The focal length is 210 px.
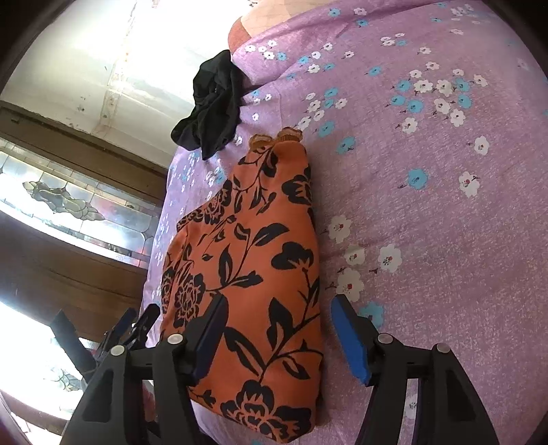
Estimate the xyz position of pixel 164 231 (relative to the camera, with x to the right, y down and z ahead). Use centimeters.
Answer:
(-33.8, -2.8, 56.2)

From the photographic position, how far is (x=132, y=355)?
2.52 inches

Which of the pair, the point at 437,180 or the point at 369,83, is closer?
the point at 437,180

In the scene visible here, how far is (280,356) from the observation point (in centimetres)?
11.8

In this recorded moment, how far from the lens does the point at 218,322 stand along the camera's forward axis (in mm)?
97

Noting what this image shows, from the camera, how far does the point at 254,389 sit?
0.376 ft

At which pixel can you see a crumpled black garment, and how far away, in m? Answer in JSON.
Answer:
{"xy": [216, 106], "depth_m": 0.421}

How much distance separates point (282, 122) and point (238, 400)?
340 millimetres

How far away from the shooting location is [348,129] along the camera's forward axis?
0.189 metres

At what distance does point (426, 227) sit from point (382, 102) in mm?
148

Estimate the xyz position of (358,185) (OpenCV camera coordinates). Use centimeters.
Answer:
(6.8, -4.7, 16.4)

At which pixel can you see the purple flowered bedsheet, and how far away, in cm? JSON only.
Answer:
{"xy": [428, 205], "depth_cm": 11.7}

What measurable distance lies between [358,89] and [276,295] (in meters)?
0.252

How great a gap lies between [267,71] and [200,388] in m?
0.577

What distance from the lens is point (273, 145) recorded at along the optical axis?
7.35 inches

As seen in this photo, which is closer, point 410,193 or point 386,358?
point 386,358

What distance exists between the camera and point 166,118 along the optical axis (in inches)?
31.66

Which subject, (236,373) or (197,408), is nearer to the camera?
(236,373)

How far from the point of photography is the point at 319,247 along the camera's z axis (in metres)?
0.174
